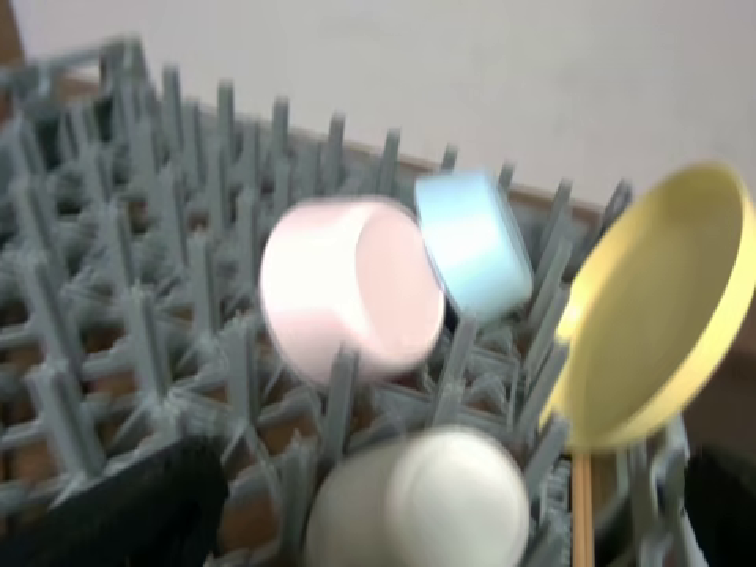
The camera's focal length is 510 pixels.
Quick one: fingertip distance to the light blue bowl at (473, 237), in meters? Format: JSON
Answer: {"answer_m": 0.226}
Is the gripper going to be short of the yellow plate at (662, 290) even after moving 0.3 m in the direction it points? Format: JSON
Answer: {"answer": false}
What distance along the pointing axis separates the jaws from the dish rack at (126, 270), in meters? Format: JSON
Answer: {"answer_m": 0.207}
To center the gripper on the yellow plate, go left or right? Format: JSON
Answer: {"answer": "right"}
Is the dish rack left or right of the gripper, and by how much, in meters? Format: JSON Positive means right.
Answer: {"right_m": -0.197}
